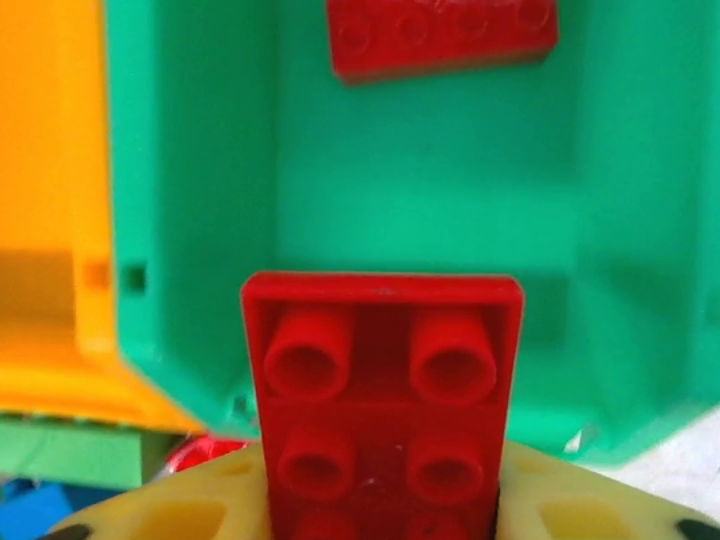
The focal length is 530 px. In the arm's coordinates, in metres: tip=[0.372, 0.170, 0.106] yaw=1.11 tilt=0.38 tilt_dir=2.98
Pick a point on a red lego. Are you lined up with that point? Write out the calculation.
Red lego: pixel (382, 404)
Spot straight below the gripper: (380, 468)
Gap right in the picture ≈ 0.004 m
Gap up in the picture ≈ 0.022 m
Picture right, in the arm's axes = (cos(yaw), sin(yaw)) = (cos(1.11), sin(1.11)) = (0.445, 0.896)
Picture up, in the arm's axes = (-sin(yaw), cos(yaw)) = (-0.896, 0.445)
Move = gap right × picture right + gap up × picture up = 0.004 × (0.445, 0.896) + 0.022 × (-0.896, 0.445) = (-0.018, 0.013) m
Target = tip + move = (0.372, 0.170) + (-0.018, 0.013) = (0.354, 0.183) m
Length of the move = √((-0.018)² + 0.013²) = 0.022 m
Lined up (within 0.02 m)? 0.022 ≥ 0.02, so no
